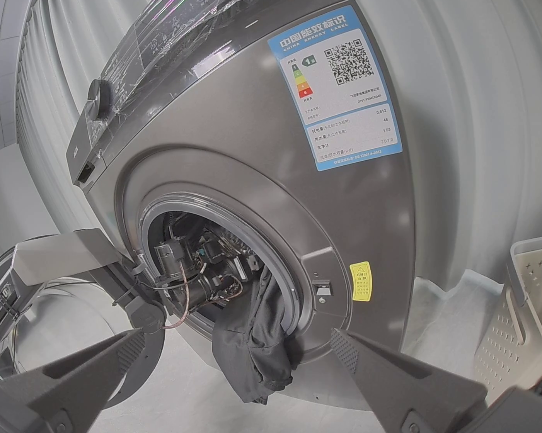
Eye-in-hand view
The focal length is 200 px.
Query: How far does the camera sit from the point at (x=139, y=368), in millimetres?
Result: ~336 mm
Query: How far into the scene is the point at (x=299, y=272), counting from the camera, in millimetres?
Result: ~234 mm
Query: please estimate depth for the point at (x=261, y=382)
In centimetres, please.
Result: ~30.2 cm
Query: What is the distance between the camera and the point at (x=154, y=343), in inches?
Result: ~15.0 in
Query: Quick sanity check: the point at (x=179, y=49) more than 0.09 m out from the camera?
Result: yes
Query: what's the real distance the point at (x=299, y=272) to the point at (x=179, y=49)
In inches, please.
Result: ~10.3 in
